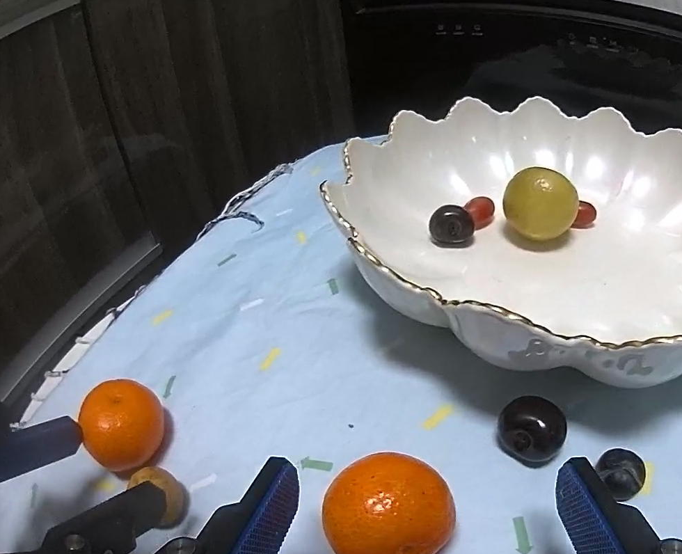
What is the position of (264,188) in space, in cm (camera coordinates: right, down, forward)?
(-7.1, -8.2, 38.5)

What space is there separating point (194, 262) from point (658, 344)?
0.955 feet

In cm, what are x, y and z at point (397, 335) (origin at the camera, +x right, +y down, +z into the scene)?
(2.8, 3.0, 21.6)

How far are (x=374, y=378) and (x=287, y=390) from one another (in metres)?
0.043

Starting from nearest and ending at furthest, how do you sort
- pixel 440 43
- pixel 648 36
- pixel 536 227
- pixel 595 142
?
pixel 536 227
pixel 595 142
pixel 648 36
pixel 440 43

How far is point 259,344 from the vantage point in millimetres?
229

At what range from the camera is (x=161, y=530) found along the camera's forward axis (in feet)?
0.491

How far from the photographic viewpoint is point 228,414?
7.72 inches

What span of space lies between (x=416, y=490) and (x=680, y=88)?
56.4 cm

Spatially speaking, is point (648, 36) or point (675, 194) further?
point (648, 36)

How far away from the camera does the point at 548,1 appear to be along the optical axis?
422 millimetres

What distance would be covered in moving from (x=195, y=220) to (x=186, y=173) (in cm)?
6.6

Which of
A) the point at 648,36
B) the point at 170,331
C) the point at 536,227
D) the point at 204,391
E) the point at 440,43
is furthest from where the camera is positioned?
the point at 440,43

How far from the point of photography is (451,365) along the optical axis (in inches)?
7.64

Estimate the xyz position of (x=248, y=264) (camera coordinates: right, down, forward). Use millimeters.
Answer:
(-64, -10, 295)

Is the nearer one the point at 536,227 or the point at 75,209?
the point at 536,227

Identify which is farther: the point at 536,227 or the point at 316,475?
the point at 536,227

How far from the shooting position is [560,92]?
48.8 cm

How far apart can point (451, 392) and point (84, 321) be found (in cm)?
44.0

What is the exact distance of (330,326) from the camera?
0.759 feet

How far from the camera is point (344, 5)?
58.8 centimetres

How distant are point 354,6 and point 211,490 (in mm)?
666

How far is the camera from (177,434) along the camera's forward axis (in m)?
0.191
